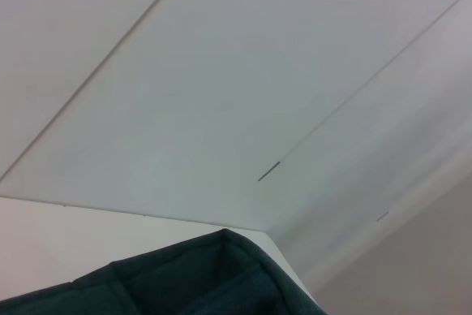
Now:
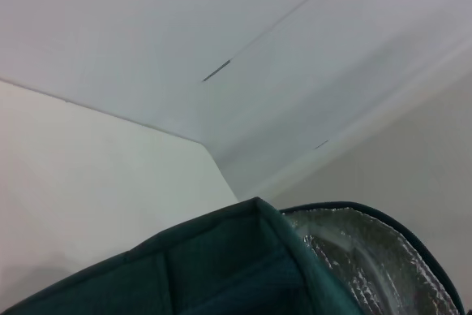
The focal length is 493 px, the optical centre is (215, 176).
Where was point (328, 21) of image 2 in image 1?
[366, 118]
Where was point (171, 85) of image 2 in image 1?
[230, 187]
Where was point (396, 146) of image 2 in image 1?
[459, 212]
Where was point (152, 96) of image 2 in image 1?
[215, 198]
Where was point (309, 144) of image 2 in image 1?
[368, 218]
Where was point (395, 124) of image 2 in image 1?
[455, 191]
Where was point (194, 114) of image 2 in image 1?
[252, 207]
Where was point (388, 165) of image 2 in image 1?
[453, 232]
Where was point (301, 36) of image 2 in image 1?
[342, 134]
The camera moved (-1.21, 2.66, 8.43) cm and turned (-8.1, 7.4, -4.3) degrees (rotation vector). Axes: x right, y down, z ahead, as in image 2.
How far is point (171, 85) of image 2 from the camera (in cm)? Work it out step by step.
In image 1: (230, 187)
Lens distortion: small
Without the rotation = (230, 187) rotated by (8.1, -7.4, 4.3) degrees = (168, 116)
Shift in y = 116 - 85 = 31 px
Pixels from centre = 116 - 176 = -60 px
Depth = (focal length · move down - pixels from centre · move ahead) / shift = (493 · 2.66 - (-60) · 8.43) / 31 = (1311.38 - (-505.8)) / 31 = 1817.18 / 31 = 58.6 cm
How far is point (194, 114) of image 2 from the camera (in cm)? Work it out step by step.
In image 1: (252, 207)
Lens distortion: small
Without the rotation = (252, 207) rotated by (8.1, -7.4, 4.3) degrees = (188, 137)
Shift in y = 137 - 114 = 23 px
Pixels from centre = 137 - 176 = -39 px
Depth = (focal length · move down - pixels from centre · move ahead) / shift = (493 · 2.66 - (-39) · 8.43) / 23 = (1311.38 - (-328.77)) / 23 = 1640.15 / 23 = 71.3 cm
